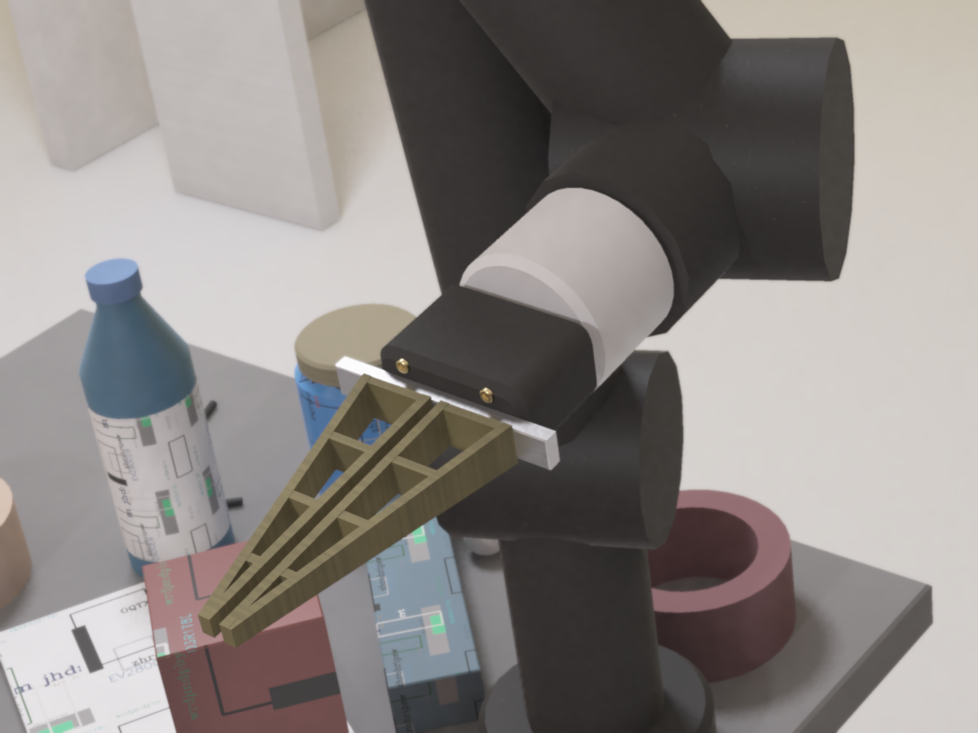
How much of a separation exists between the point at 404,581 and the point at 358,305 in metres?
0.197

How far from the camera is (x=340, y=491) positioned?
25.47 inches

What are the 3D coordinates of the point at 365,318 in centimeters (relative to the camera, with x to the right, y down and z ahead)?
(-7.4, -2.9, 125.3)

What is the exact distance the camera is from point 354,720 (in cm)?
110.7

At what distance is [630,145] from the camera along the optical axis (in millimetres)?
730

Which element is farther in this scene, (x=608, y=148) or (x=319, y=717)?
(x=319, y=717)

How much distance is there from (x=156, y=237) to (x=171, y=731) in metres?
2.083

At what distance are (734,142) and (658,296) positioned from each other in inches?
2.51

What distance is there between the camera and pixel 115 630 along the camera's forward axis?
3.880 feet

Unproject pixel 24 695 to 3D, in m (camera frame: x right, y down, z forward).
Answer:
(-0.254, 0.180, 1.143)

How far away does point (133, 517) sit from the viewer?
1.218 m

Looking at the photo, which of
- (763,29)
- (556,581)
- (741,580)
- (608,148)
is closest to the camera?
(608,148)

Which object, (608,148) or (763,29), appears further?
(763,29)

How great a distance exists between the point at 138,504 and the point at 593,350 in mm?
576

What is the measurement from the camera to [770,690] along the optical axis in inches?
42.68

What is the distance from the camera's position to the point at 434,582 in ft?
3.761

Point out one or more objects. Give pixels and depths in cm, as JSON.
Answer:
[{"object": "bottle", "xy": [150, 423], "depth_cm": 118.1}]

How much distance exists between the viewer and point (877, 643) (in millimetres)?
1107
